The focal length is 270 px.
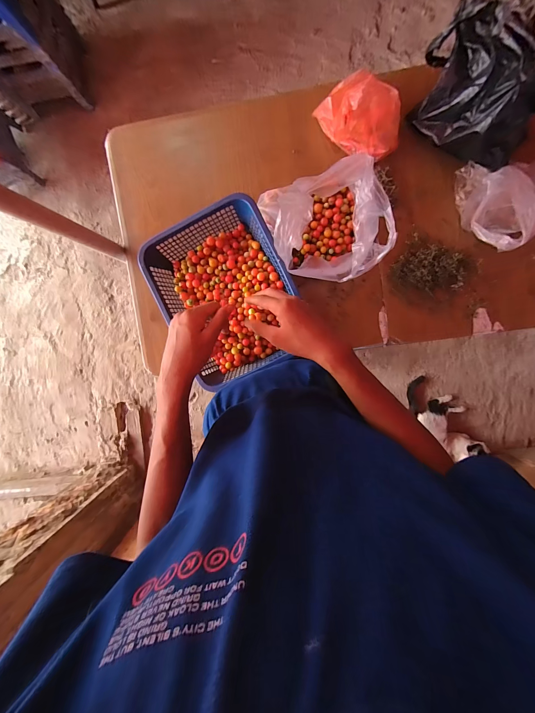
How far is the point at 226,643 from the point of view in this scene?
13.6 cm

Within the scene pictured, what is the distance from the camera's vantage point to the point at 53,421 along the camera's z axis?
1492 mm

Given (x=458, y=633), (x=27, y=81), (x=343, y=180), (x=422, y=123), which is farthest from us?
(x=27, y=81)

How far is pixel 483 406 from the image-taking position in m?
1.388

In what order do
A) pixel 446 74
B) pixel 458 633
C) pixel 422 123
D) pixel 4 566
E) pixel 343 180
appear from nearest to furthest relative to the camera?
pixel 458 633
pixel 343 180
pixel 446 74
pixel 422 123
pixel 4 566

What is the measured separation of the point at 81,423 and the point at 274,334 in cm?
156.5

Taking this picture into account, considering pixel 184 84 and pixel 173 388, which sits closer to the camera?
pixel 173 388

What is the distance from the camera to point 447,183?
0.616 metres

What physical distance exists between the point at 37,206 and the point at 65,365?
1.259m

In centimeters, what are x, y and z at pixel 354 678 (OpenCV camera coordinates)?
(3.9, 14.4, 12.1)

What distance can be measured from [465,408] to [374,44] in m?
1.850

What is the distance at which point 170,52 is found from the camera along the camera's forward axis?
1.425 meters

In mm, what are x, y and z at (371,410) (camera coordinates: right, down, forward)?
(138, 72, 360)

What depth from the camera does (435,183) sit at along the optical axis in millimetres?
620

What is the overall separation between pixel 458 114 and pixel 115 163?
2.478 feet

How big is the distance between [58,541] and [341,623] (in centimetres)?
124.5

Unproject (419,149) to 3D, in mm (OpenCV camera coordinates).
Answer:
(340, -464, 607)

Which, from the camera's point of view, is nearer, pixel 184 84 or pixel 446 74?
pixel 446 74

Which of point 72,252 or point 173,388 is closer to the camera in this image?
point 173,388

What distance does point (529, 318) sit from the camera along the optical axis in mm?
625

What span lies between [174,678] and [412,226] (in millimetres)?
770

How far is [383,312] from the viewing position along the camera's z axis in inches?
25.37

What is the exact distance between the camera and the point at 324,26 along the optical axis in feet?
4.455
